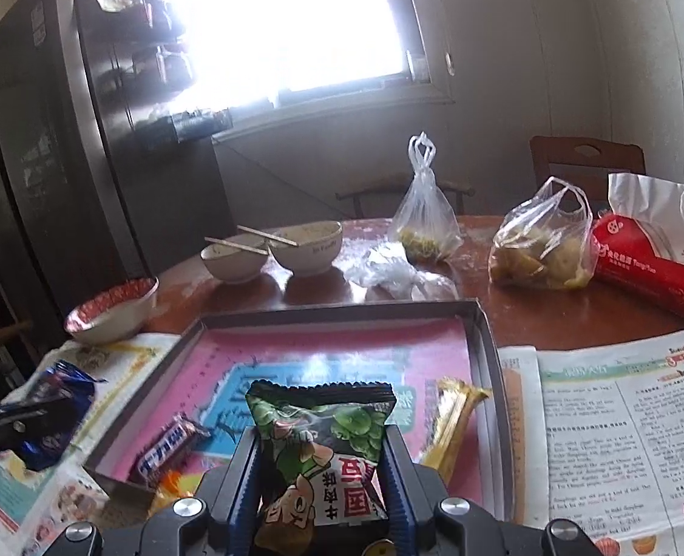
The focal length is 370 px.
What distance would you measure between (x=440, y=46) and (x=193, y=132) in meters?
0.87

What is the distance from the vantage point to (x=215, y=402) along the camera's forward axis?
309mm

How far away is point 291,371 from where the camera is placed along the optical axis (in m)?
0.33

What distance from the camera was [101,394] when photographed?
1.163 ft

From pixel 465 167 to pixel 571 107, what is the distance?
0.49 m

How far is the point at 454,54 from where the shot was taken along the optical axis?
42.83 inches

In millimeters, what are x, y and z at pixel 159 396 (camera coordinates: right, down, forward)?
(-176, 110, 316)

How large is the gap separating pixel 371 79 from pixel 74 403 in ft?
4.51

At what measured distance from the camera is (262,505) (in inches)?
3.49

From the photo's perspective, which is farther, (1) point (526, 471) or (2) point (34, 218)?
(2) point (34, 218)

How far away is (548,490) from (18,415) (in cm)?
30.4

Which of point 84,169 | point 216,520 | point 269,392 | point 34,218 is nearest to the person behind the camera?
point 216,520

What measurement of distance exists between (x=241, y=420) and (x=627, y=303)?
444mm

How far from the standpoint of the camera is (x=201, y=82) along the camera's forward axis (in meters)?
1.20

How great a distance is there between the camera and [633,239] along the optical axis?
35.5 cm

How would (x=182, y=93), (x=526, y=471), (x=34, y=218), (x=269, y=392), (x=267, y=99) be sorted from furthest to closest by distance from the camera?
(x=267, y=99) > (x=182, y=93) > (x=34, y=218) > (x=526, y=471) > (x=269, y=392)

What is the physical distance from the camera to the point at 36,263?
0.98 m

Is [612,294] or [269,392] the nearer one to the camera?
[269,392]

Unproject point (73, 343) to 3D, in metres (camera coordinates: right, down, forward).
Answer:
(-0.446, 0.091, 0.498)

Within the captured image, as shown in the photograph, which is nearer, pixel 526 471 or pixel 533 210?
pixel 526 471

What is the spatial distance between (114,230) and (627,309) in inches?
43.01

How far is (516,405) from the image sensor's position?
10.12 inches

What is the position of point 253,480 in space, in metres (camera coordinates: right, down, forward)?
(-0.023, 0.054, 0.087)
